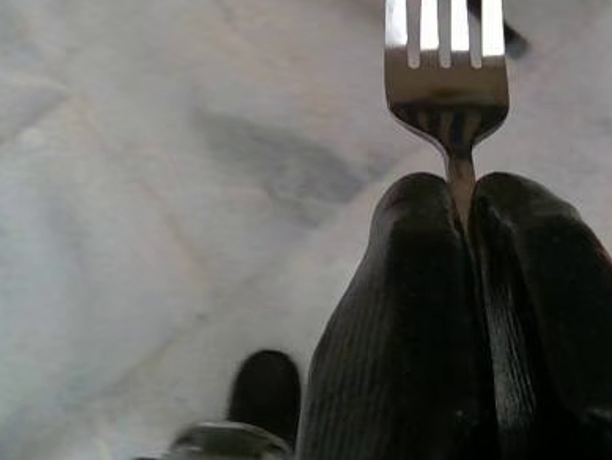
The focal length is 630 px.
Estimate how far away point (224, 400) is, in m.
0.63
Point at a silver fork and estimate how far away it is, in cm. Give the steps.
Location: (450, 101)
Opposite edges: (384, 68), (503, 59)
Apparent size = sqrt((503 - 384)^2 + (68 - 59)^2) = 119 px
True size: about 2.2 cm
Depth = focal length * true size / apparent size = 630 * 2.2 / 119 = 11.6 cm
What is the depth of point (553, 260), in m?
0.07
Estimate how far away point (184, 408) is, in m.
0.62
